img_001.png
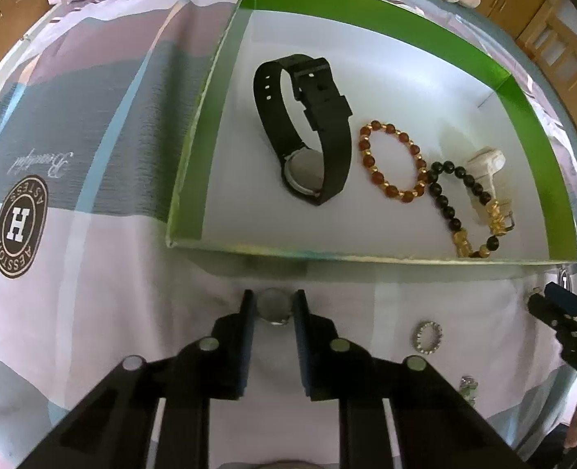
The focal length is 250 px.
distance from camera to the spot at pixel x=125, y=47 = 162 millimetres
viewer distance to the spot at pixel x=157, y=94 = 142 millimetres
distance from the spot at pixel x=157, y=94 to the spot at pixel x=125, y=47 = 117 millimetres
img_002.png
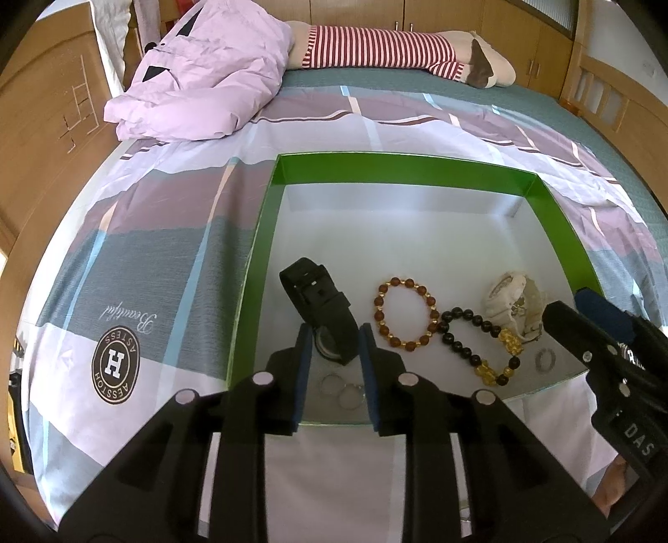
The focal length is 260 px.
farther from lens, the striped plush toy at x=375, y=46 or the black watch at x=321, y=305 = The striped plush toy
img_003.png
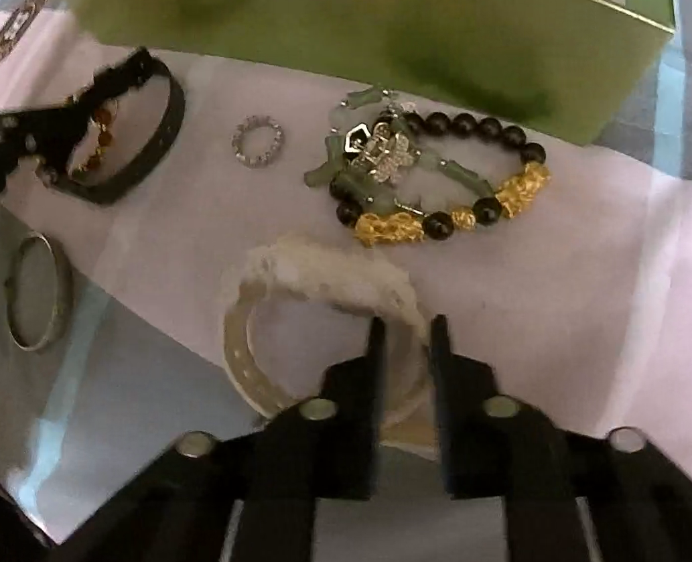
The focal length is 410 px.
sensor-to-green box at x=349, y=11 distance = 112 millimetres
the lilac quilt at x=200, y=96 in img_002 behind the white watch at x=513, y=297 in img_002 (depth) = 168 millimetres
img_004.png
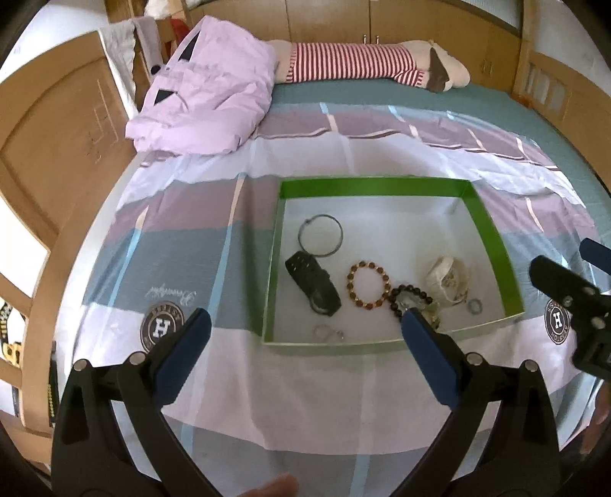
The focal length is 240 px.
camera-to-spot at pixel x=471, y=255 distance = 280 millimetres
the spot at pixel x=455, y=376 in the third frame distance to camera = 90 millimetres
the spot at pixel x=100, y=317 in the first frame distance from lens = 107 millimetres
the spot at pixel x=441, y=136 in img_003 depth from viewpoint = 145 millimetres
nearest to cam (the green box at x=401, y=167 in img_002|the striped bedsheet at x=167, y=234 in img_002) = The green box
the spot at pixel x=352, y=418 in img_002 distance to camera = 157 millimetres
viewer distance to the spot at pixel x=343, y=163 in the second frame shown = 216 millimetres
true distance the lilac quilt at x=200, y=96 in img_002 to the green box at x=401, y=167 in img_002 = 376 millimetres
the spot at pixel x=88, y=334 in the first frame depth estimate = 103 millimetres
